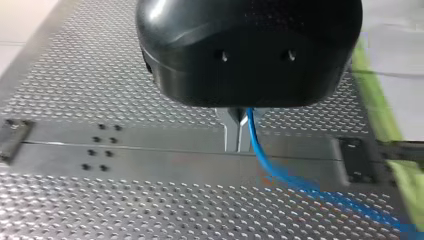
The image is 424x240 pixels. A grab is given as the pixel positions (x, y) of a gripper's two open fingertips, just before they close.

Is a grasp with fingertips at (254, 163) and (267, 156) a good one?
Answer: Yes

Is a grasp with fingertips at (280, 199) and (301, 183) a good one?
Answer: No

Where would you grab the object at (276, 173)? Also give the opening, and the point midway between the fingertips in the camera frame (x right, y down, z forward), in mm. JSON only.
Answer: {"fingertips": [[268, 179], [281, 167]], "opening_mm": 36, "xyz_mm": [103, 76, 524]}

